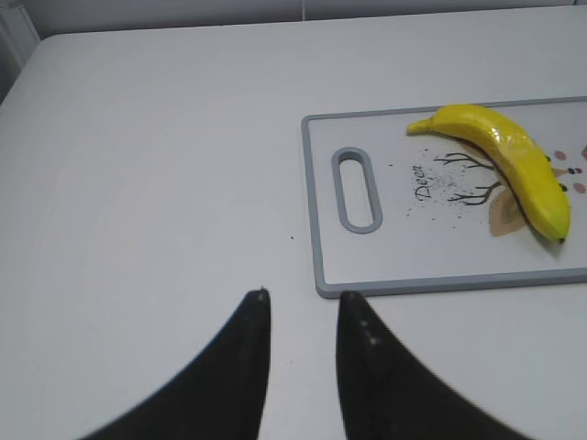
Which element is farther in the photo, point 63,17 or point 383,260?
point 63,17

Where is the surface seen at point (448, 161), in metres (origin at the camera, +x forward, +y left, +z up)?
(0.451, -0.152, 0.045)

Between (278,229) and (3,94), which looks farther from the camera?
(3,94)

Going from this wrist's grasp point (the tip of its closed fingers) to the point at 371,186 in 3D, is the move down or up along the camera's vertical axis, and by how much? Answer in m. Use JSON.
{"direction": "up", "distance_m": 0.052}

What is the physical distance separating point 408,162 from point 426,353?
192 mm

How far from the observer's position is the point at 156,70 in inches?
22.87

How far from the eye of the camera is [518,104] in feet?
1.650

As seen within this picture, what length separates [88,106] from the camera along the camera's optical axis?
0.538 meters

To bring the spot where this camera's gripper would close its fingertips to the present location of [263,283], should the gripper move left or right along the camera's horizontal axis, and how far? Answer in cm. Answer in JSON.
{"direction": "left", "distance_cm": 3.0}

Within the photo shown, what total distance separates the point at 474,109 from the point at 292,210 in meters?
0.212

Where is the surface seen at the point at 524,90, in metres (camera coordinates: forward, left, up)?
(0.527, -0.264, 0.135)

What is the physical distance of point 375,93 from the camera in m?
0.534

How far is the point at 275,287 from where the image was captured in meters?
0.376

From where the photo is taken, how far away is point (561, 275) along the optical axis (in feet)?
1.209

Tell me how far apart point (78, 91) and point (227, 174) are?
247 mm

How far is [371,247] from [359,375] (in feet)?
1.001

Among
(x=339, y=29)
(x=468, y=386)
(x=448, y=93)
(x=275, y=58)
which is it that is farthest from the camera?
(x=339, y=29)

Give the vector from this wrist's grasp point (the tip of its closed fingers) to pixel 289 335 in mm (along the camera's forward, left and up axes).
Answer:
(229, 8, -68)

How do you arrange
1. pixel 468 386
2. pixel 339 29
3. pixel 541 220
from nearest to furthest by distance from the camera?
pixel 468 386 < pixel 541 220 < pixel 339 29

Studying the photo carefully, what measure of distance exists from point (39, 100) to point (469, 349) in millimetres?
540

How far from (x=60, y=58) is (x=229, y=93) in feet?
0.820

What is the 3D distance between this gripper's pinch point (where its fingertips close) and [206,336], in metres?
0.251

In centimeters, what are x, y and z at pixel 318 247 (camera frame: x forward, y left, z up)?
(39.3, -2.0, -3.5)

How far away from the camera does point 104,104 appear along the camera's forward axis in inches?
21.27

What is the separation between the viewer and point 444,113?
1.524 ft

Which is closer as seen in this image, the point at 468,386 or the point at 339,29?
the point at 468,386

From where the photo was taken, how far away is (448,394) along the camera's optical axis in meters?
0.073
